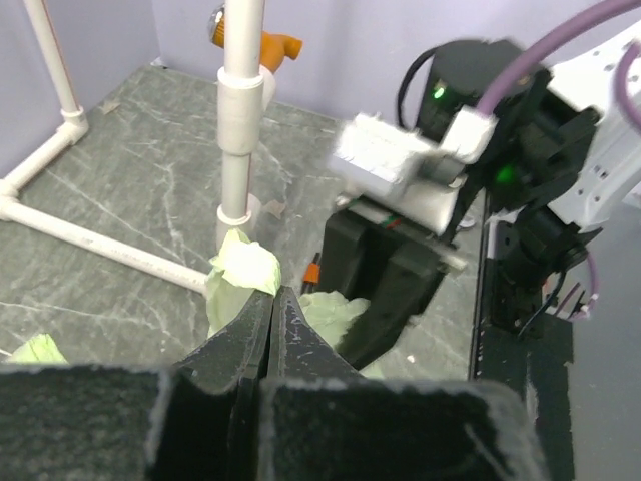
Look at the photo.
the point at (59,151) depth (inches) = 26
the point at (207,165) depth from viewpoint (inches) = 28
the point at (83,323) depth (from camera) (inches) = 20
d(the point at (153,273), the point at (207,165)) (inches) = 9
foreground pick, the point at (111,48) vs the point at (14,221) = point at (14,221)
